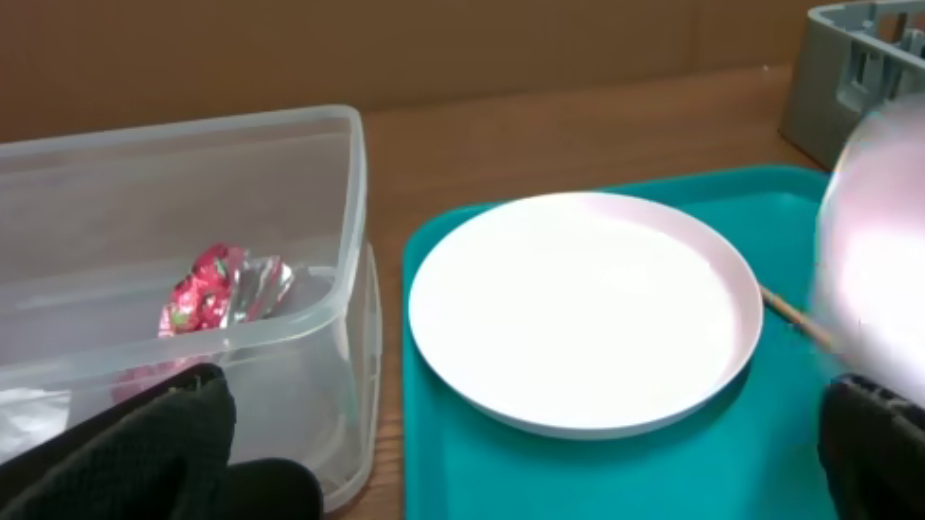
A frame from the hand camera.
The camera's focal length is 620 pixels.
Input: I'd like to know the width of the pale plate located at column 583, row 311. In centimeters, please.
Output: Somewhere near 18.0 centimeters.
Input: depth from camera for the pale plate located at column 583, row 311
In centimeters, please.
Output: Depth: 33.9 centimeters.
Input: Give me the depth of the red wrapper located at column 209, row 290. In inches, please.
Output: Somewhere near 13.0 inches.
